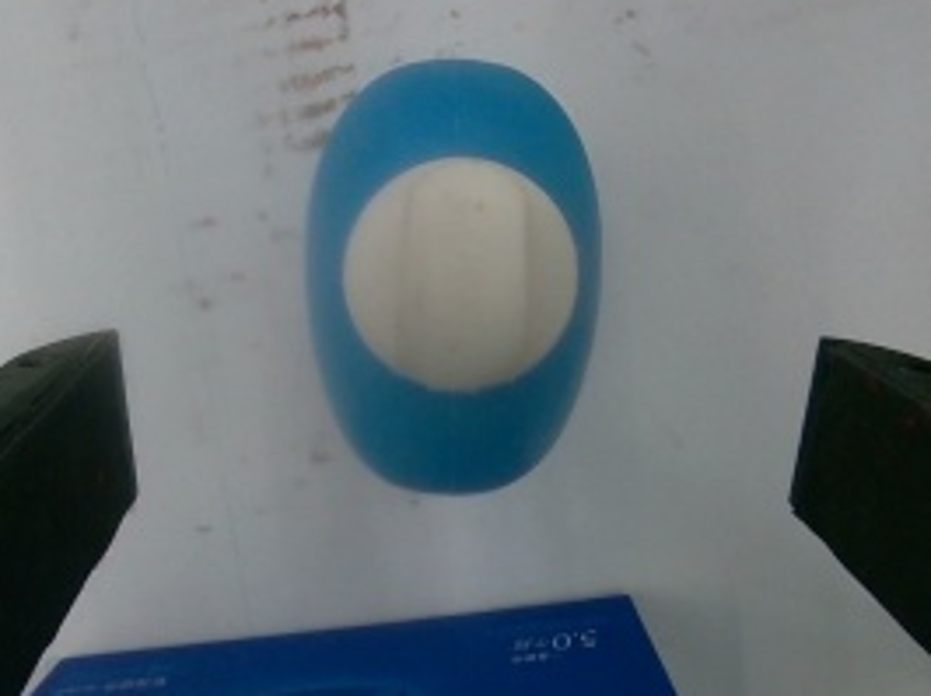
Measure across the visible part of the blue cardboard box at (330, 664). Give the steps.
True size ≈ 24.8 cm
Edges: (57, 664), (659, 664)
Apparent size = 659 − 57 = 602 px
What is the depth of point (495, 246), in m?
0.10
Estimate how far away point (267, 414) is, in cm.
31.2
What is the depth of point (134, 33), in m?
0.29
